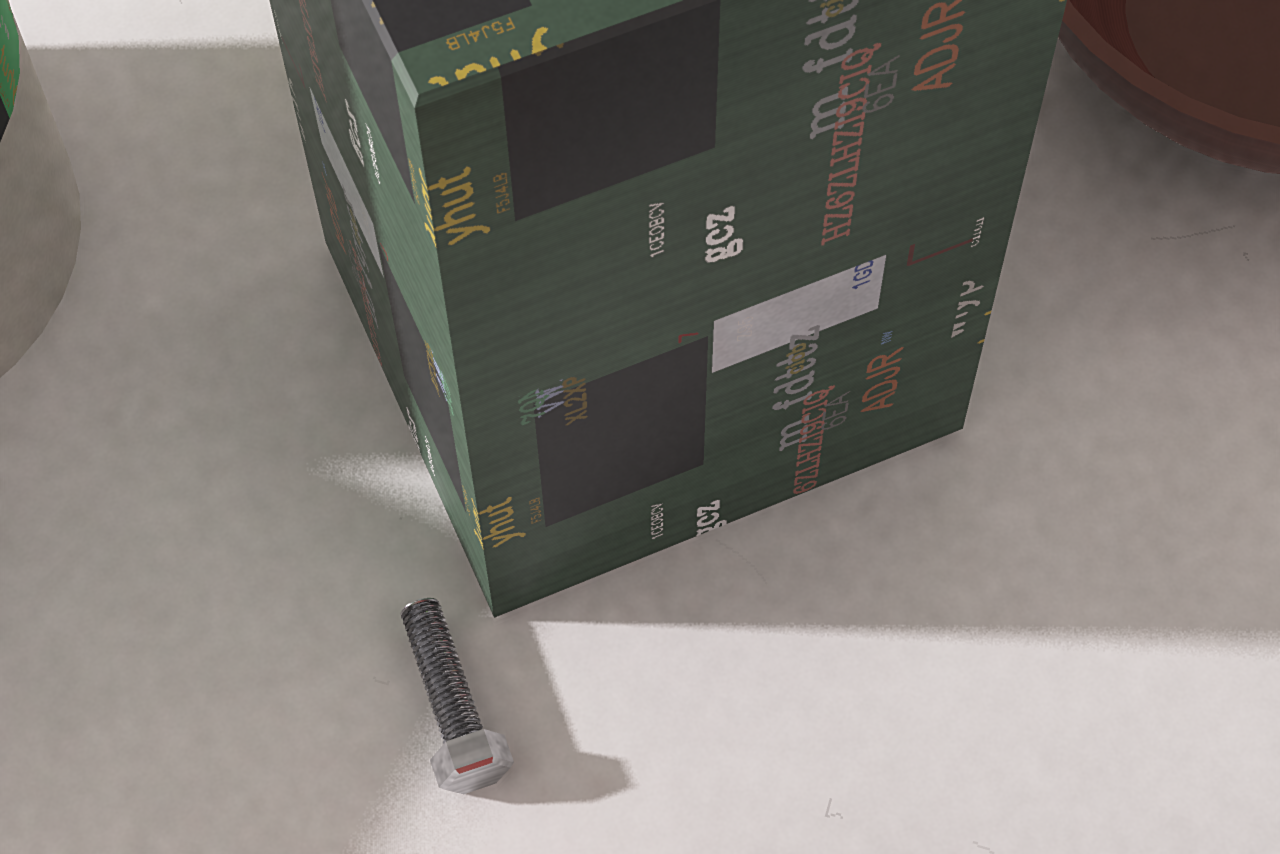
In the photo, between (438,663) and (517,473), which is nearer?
(517,473)

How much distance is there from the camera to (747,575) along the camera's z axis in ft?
1.095

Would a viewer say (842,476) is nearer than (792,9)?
No

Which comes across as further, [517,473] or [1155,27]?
[1155,27]

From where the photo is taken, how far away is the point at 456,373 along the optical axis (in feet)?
0.880

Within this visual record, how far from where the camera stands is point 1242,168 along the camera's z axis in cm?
36.7

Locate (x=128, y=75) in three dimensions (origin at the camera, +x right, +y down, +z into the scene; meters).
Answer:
(-0.084, -0.058, 0.378)

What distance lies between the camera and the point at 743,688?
12.81 inches

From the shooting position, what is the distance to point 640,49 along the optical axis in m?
0.230

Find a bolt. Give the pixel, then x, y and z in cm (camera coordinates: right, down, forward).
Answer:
(453, 706), at (-2.6, 3.9, 31.7)

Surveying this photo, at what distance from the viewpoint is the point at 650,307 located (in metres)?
0.274

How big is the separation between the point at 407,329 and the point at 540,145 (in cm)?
6.7

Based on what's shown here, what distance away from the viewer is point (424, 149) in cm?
22.9

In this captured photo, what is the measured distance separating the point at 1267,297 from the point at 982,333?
0.062 m

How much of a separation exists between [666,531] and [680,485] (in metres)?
0.013

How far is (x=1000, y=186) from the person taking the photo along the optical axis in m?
0.286

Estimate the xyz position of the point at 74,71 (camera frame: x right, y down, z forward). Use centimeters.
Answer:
(-9.3, -5.9, 37.8)

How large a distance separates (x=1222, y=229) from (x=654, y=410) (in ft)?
0.376
